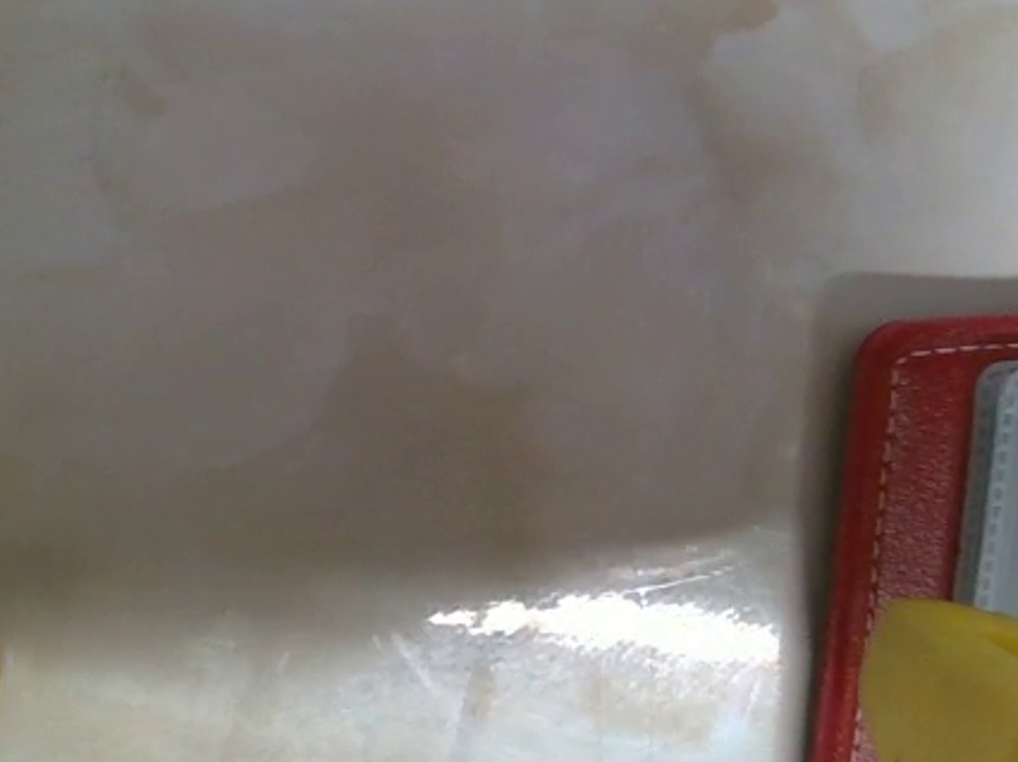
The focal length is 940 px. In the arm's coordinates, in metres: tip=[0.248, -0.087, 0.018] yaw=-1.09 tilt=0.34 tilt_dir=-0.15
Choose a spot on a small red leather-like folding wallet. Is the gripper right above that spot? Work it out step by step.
Small red leather-like folding wallet: at (918, 371)
Where the gripper would land: (413, 597)
Gap right in the image ≈ 0.055 m
Gap up in the image ≈ 0.024 m
Image right, in the arm's axes = (cos(yaw), sin(yaw)) = (cos(-1.09), sin(-1.09)) = (0.462, -0.887)
Image up, in the arm's axes = (-sin(yaw), cos(yaw)) = (0.887, 0.462)
Move = gap right · image right + gap up · image up = 0.055 · (0.462, -0.887) + 0.024 · (0.887, 0.462) = (0.047, -0.038) m
New position = tip + move = (0.248, -0.087) + (0.047, -0.038) = (0.295, -0.125) m
Distance to move = √(0.047² + (-0.038)²) = 0.060 m
Lined up (within 0.02 m)? 0.060 ≥ 0.02, so no
